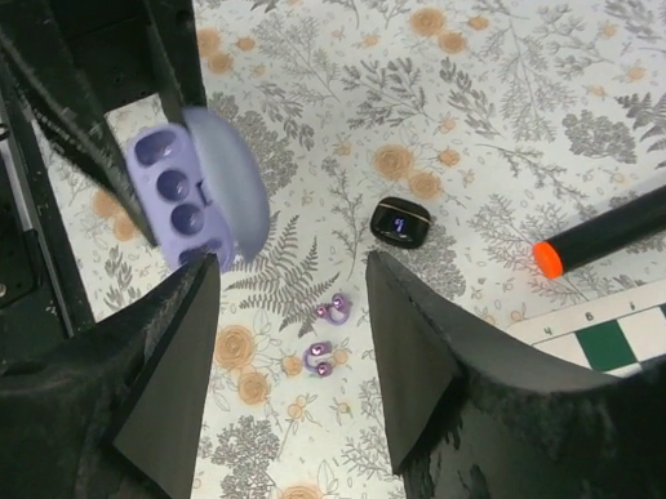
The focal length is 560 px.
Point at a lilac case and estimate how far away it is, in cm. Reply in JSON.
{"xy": [189, 225], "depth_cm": 21.6}
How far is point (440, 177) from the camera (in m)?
0.550
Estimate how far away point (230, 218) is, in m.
0.206
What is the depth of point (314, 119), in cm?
60.3
